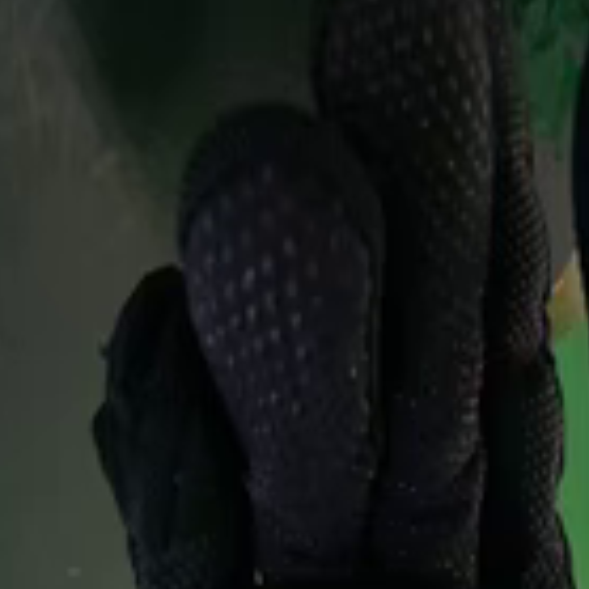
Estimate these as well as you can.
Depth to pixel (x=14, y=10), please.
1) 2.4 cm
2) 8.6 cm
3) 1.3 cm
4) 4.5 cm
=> 2)
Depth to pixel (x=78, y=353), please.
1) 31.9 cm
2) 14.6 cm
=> 2)
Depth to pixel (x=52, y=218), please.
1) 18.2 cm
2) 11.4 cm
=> 2)
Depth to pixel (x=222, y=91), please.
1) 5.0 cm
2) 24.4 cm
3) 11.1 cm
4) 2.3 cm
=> 3)
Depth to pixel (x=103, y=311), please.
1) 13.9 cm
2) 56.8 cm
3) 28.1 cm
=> 1)
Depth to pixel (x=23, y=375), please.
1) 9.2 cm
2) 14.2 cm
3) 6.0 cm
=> 2)
